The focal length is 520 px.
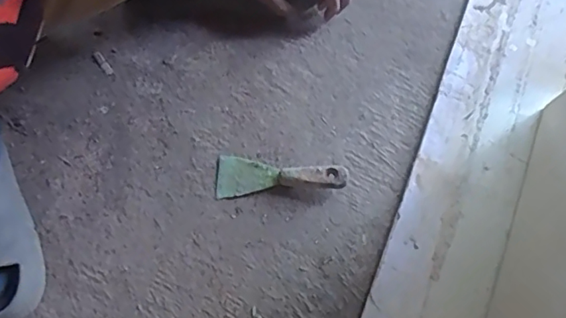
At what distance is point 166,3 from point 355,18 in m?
0.280

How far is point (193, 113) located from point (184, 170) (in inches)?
3.39

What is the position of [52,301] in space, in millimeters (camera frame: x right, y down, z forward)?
(-257, 159, 578)

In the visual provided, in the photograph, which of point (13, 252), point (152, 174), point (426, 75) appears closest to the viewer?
point (13, 252)

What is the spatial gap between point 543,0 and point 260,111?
47.6 cm

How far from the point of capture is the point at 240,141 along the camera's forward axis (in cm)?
67.1

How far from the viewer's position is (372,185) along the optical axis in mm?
657

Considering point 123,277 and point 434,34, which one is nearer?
point 123,277

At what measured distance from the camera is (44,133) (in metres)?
0.690

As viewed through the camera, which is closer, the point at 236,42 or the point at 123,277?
the point at 123,277

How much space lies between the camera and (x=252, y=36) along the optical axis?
29.33 inches

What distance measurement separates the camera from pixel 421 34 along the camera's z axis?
0.758 meters

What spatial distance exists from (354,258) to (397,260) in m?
0.050

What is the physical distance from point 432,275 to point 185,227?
297 millimetres

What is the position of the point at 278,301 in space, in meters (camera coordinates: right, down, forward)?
(-0.005, 0.162, 0.590)

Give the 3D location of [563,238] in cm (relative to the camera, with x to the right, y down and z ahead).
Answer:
(33.7, 9.5, 62.2)

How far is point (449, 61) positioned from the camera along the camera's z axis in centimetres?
73.6

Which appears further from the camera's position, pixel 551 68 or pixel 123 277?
pixel 551 68

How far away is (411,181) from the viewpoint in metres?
0.648

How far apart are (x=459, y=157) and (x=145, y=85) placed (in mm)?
436

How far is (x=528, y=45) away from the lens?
75.2 centimetres

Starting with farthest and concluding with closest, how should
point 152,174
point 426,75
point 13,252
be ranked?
point 426,75
point 152,174
point 13,252

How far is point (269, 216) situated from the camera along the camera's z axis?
2.068 feet
